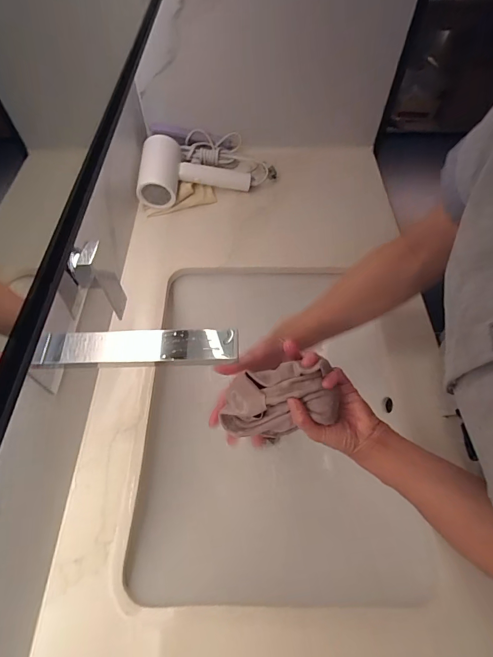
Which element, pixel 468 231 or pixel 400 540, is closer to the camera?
pixel 468 231

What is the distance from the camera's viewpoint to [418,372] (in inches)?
21.16

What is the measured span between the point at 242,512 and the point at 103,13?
93.7 centimetres

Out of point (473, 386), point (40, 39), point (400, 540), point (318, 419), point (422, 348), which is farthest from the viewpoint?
point (40, 39)

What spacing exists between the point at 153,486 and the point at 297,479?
0.707ft

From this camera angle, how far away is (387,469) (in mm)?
387

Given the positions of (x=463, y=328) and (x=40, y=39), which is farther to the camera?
(x=40, y=39)

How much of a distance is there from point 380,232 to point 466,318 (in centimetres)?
80.2

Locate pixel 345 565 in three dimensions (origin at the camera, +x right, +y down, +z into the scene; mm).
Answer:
(126, 304, 477)

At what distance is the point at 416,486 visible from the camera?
1.196 feet

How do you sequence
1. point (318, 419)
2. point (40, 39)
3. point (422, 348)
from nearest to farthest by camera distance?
point (318, 419) < point (422, 348) < point (40, 39)

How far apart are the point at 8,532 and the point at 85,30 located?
91.6 cm

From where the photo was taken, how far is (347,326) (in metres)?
0.491

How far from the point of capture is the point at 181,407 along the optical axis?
58.2 cm

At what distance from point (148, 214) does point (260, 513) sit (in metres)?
0.551

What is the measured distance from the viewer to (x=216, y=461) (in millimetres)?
571

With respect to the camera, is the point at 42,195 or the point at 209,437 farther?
the point at 42,195

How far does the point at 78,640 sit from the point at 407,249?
1.814 ft

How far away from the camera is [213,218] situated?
0.719 m

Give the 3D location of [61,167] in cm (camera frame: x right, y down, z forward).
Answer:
(-39.7, -34.6, 76.5)

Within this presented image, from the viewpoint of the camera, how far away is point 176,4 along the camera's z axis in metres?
0.610

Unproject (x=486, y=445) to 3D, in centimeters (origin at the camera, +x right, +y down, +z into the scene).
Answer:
(17.7, 8.6, 27.3)

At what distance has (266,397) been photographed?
401 mm
